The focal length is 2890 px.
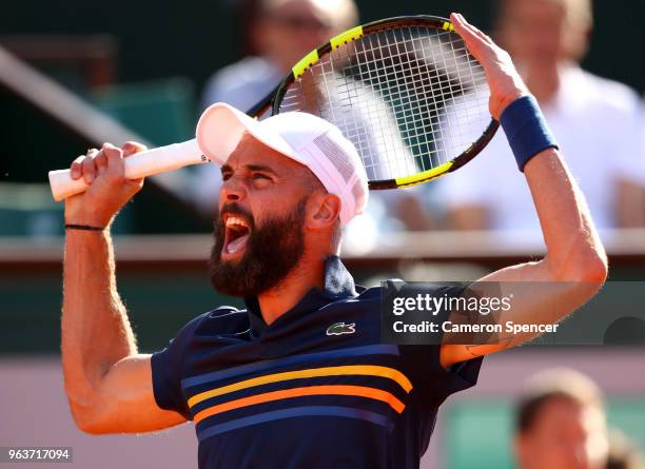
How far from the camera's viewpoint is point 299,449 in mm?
5715

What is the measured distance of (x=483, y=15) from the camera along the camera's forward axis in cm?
1720

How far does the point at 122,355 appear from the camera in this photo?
22.6 feet

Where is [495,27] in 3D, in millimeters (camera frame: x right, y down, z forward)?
(985, -1174, 16406)

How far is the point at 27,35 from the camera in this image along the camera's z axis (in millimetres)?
17187

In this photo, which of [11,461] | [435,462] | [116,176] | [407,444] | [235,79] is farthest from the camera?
[235,79]

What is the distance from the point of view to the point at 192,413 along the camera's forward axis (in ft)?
20.6

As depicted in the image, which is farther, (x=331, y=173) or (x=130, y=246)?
(x=130, y=246)

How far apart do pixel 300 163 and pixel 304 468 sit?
944 millimetres

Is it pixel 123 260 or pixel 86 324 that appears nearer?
pixel 86 324

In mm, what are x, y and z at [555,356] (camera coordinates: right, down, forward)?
(831, 435, 10273)

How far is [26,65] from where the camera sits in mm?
16094

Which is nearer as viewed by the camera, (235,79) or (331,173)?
(331,173)

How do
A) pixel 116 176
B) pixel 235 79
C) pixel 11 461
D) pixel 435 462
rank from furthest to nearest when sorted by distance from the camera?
1. pixel 235 79
2. pixel 435 462
3. pixel 11 461
4. pixel 116 176

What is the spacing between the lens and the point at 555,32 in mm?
12242

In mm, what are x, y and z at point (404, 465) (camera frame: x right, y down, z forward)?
(166, 469, 5867)

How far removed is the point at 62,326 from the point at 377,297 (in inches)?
39.5

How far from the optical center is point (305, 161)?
20.8ft

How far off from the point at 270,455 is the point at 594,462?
149 inches

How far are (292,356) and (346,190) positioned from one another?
53cm

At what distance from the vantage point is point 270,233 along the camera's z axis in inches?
247

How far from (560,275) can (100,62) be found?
35.9ft

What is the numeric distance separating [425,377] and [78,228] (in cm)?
139
